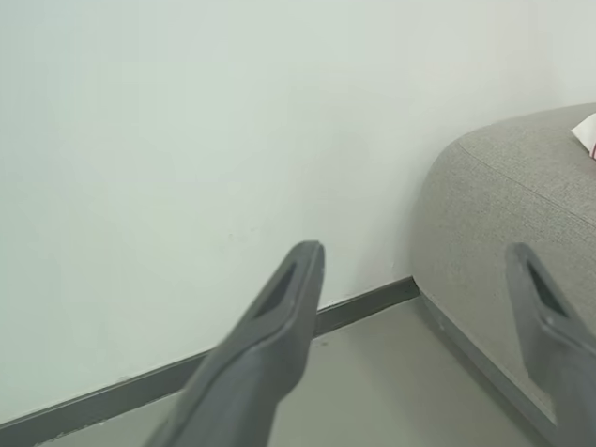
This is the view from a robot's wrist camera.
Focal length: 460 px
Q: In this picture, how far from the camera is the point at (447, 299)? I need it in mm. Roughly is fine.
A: 575 millimeters.
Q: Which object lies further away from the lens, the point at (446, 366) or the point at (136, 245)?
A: The point at (446, 366).
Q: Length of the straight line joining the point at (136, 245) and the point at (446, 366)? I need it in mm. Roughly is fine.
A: 453 millimeters.
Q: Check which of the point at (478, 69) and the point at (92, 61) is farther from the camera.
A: The point at (478, 69).
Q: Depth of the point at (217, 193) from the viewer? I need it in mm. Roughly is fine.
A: 571 millimeters.
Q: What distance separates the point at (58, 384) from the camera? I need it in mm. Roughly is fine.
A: 615 millimeters.
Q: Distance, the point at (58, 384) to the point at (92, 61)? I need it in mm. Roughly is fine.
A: 387 millimeters.
